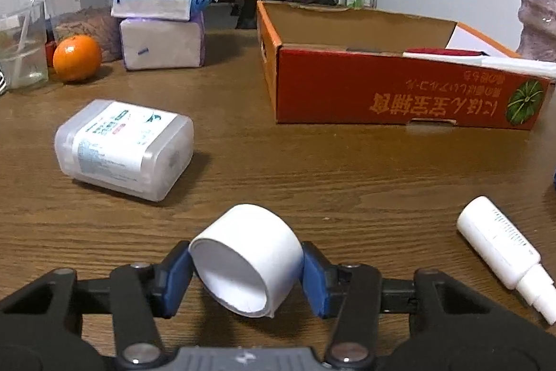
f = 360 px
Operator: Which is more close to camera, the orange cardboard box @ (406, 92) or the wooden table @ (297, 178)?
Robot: wooden table
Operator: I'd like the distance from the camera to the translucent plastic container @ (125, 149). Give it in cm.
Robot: 21.1
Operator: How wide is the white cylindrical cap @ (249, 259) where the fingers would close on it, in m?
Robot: 0.041
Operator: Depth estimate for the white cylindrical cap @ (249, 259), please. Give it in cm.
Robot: 12.3
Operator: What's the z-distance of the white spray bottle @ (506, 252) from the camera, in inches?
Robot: 6.4
